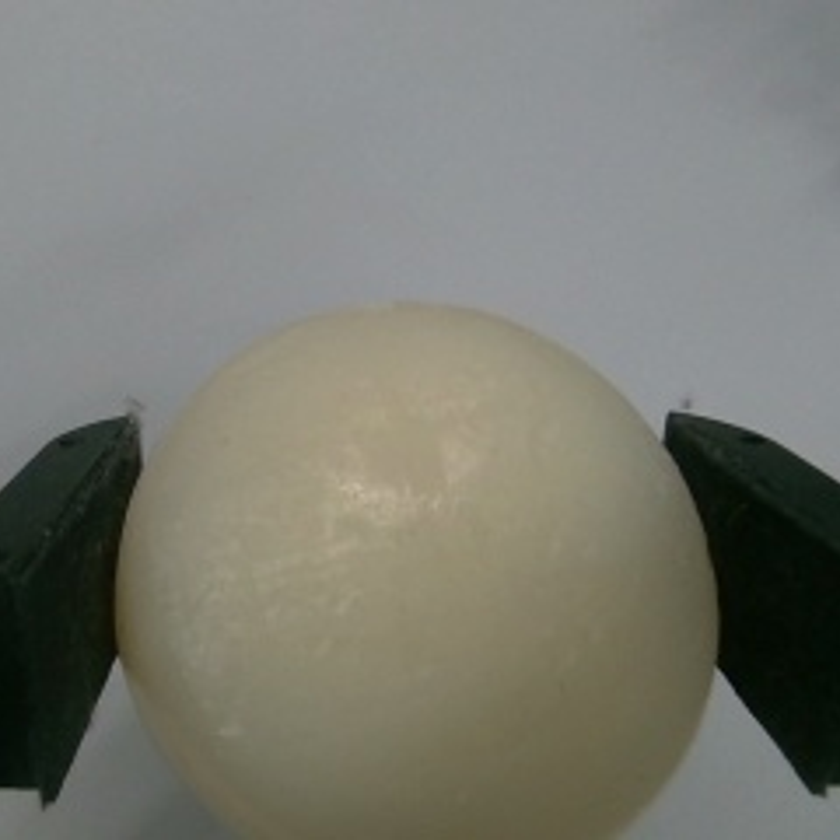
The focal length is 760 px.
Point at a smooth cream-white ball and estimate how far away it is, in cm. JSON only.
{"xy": [418, 610], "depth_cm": 6.9}
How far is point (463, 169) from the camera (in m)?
0.202
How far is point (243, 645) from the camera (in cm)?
7.0
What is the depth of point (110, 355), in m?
0.169
